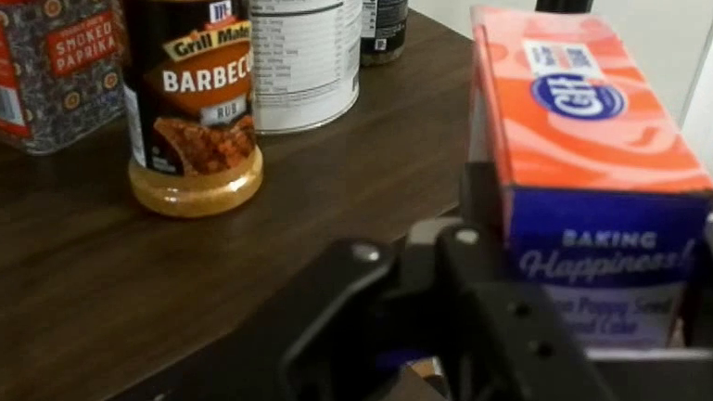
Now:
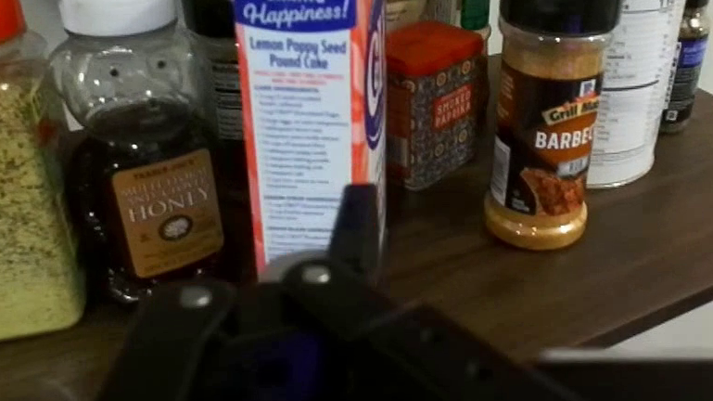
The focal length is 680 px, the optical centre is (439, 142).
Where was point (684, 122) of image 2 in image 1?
[397, 51]
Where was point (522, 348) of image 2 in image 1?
[153, 352]
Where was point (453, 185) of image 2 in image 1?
[110, 142]
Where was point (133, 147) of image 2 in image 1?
out of view
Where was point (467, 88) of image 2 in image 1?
[104, 19]
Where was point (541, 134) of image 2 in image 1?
[168, 73]
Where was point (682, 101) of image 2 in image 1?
[391, 27]
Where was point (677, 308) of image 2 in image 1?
hidden
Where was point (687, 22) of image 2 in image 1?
out of view
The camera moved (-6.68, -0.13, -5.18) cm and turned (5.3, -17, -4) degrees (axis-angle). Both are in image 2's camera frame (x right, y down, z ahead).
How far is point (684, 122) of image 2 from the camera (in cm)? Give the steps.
Match in image 1: (397, 51)
Lens distortion: small
Without the rotation = (397, 51) rotated by (-5.3, 17, 4) degrees = (606, 118)
Shift in x = 606 − 684 = -78 px
Pixels from centre = 606 − 439 = 167 px
Depth = (focal length × move right − pixels from centre × move ahead) / shift = (680 × (-6.68) − 167 × (-5.18)) / (-78) = (-4542.4 − (-865.06)) / (-78) = -3677.34 / (-78) = 47.1 cm
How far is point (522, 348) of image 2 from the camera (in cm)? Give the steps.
Match in image 1: (153, 352)
Lens distortion: small
Without the rotation = (153, 352) rotated by (-5.3, 17, 4) degrees = (350, 391)
Shift in x = 350 − 522 = -172 px
Pixels from centre = 350 − 439 = -89 px
Depth = (focal length × move right − pixels from centre × move ahead) / shift = (680 × (-6.68) − (-89) × (-5.18)) / (-172) = (-4542.4 − 461.02) / (-172) = -5003.42 / (-172) = 29.1 cm
